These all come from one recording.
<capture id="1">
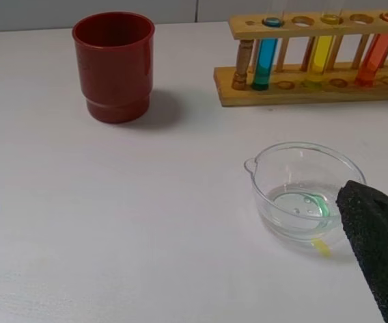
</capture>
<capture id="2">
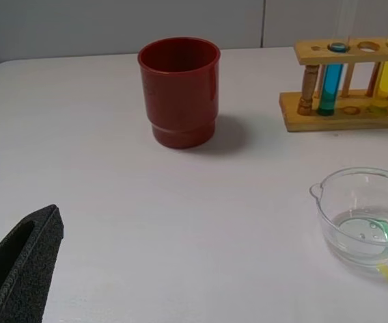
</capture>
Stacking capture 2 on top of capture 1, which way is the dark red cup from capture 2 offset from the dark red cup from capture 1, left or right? Right
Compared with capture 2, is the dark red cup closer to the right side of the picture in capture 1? No
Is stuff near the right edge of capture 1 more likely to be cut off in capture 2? Yes
